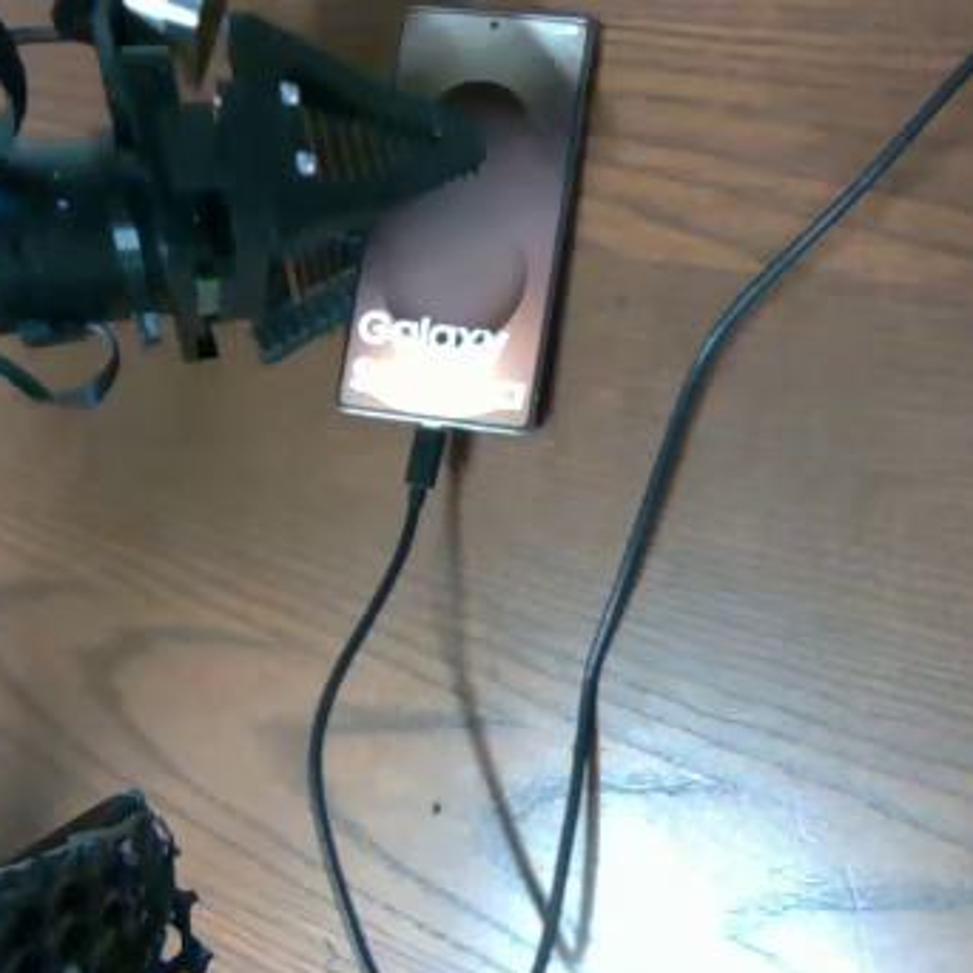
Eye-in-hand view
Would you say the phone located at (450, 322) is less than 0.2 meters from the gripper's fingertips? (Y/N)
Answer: N
